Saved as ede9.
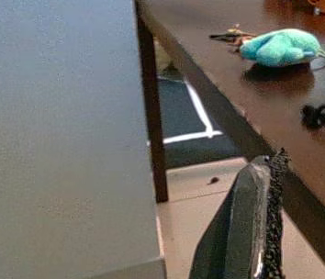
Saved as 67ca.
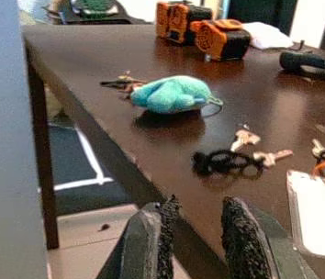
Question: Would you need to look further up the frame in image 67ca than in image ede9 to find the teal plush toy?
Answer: No.

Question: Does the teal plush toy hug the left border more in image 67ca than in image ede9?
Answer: Yes.

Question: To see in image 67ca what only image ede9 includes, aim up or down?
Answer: Down.

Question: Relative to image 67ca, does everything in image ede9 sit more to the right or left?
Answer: Right.

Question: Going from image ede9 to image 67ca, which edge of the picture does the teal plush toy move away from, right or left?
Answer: Right.

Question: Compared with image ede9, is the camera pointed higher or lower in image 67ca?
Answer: Higher.

